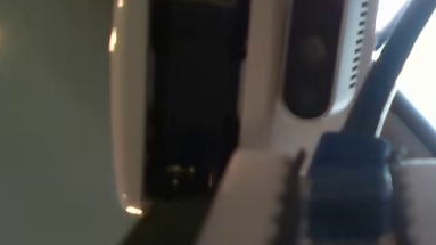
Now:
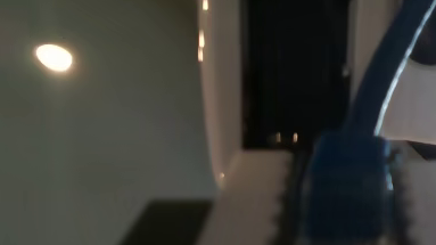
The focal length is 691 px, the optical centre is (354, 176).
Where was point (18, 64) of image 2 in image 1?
out of view
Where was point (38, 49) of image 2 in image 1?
out of view
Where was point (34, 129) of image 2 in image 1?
out of view
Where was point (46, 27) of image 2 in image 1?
out of view
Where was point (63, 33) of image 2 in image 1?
out of view
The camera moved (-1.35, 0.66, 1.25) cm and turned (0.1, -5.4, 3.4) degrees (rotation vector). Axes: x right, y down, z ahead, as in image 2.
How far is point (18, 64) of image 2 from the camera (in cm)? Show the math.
In image 1: out of view, so can't triangulate
Estimated depth ≈ 239.7 cm
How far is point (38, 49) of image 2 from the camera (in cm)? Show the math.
In image 1: out of view, so can't triangulate
Estimated depth ≈ 245.1 cm
